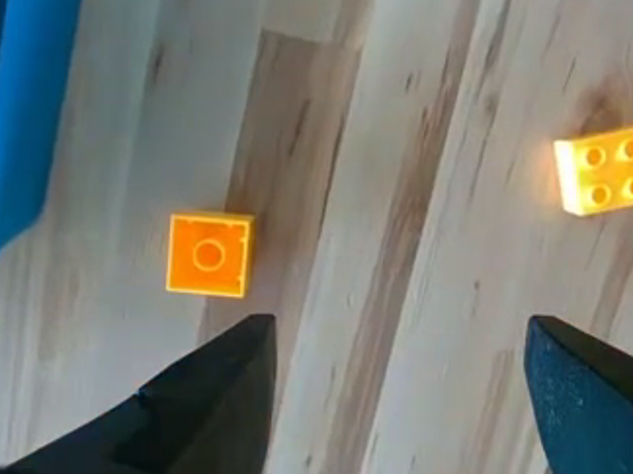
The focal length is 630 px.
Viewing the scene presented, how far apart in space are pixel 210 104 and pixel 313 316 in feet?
0.346

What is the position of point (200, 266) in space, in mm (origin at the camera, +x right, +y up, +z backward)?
(-48, -12, -267)

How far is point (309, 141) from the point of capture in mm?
280

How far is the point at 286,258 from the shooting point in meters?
0.288

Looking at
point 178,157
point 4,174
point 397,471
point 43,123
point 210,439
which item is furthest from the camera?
point 397,471

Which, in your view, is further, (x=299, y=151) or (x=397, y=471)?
(x=397, y=471)

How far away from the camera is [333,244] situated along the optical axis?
0.287m

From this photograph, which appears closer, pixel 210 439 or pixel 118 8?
pixel 210 439

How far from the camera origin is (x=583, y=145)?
0.257 m

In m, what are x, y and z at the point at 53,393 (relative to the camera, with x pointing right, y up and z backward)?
(-0.122, -0.073, -0.302)

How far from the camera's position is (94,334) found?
297 mm

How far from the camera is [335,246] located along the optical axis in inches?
11.28

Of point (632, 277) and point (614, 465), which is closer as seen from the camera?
point (614, 465)

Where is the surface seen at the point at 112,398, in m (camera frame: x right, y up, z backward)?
(-0.095, -0.076, -0.301)

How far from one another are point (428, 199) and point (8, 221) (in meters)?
0.171

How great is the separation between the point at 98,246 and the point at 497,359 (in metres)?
0.190

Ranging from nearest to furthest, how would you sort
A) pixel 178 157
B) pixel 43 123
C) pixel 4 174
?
pixel 4 174
pixel 43 123
pixel 178 157

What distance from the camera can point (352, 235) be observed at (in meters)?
0.286

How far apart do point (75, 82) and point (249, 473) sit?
0.767 ft

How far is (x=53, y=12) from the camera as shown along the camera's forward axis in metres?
0.239

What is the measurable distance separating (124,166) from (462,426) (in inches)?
7.75

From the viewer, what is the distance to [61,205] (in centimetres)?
28.8

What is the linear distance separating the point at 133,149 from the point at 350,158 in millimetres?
95
